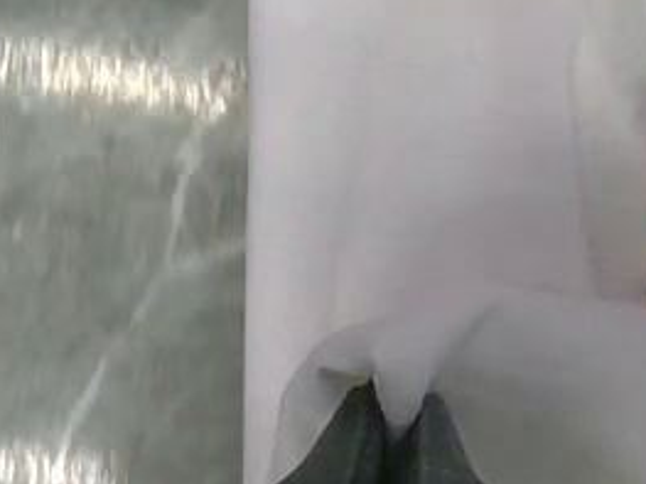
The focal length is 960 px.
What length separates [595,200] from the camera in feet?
0.61

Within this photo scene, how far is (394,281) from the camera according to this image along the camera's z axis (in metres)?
0.19

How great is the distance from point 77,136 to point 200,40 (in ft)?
0.10

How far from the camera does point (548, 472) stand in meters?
0.17

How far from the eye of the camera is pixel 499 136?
18.5cm

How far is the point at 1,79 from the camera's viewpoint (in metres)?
0.19

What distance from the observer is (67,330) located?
19.5 cm

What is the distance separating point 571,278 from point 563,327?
2.1 cm

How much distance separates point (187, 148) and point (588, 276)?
83mm

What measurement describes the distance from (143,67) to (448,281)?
0.07 m

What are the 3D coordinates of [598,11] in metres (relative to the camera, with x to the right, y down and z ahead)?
(0.053, -0.044, 0.182)

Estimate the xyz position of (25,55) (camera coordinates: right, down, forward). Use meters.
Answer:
(-0.055, -0.035, 0.190)

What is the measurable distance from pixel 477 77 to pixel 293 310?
57 mm

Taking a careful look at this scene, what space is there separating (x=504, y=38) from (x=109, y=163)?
80mm

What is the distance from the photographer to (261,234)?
190 millimetres

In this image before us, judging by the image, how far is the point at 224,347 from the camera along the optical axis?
0.644 feet

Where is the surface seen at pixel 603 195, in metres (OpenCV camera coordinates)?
(0.056, -0.009, 0.187)

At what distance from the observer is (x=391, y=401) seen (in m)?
0.14
